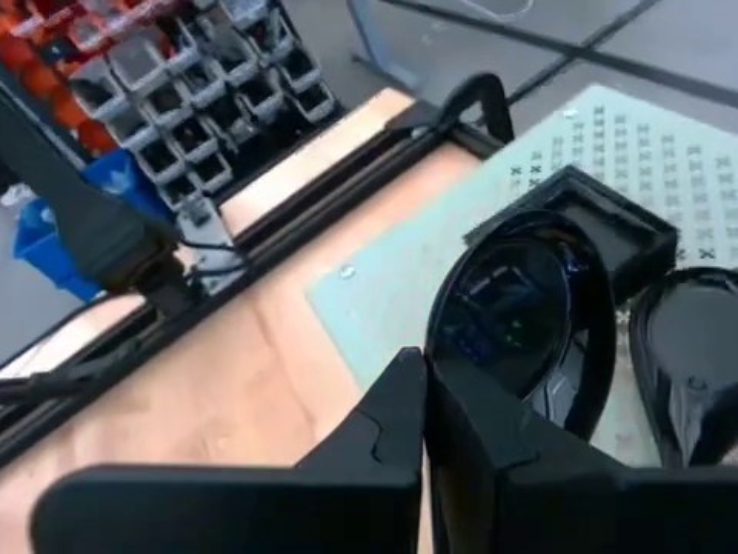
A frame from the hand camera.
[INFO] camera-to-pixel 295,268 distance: 0.55 m
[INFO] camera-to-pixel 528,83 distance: 1.94 m
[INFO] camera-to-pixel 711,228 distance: 0.23 m
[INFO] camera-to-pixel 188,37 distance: 1.76 m
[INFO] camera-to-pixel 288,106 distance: 2.05 m
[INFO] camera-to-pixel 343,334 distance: 0.27 m
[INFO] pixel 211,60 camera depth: 1.83 m
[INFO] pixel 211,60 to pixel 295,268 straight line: 1.59 m
